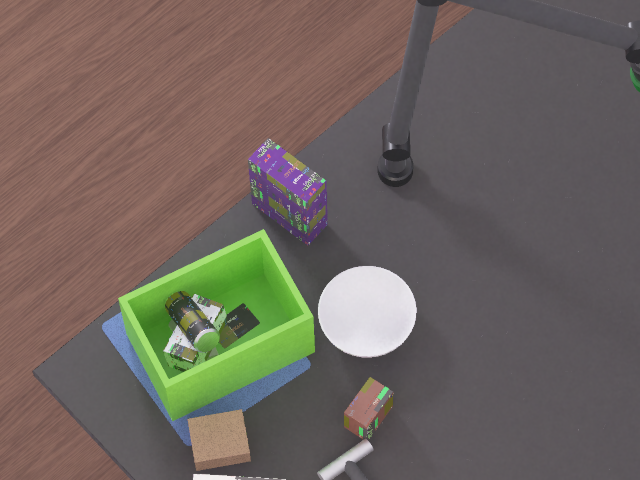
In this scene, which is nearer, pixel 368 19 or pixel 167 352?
pixel 167 352

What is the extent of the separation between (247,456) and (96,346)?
375mm

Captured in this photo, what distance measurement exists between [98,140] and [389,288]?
4.325 ft

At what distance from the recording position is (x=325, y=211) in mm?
4497

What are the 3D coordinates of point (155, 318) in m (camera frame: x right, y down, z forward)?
(-0.311, 0.148, 4.438)

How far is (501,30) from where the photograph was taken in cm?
473.8

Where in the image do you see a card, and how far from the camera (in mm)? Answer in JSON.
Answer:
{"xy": [237, 325], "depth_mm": 4466}

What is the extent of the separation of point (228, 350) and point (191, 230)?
3.448 ft

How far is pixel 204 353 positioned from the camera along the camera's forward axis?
4350mm

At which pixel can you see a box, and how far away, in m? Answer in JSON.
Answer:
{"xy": [368, 409], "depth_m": 4.312}

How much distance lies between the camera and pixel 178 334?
4335 mm

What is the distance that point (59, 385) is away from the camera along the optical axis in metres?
4.426

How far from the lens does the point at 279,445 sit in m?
4.368

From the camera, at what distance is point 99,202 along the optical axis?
5497 millimetres

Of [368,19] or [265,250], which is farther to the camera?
[368,19]

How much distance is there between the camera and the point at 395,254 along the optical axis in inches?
178.36

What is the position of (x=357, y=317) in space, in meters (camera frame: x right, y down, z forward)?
(0.071, 0.147, 4.471)

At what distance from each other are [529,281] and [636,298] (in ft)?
0.675
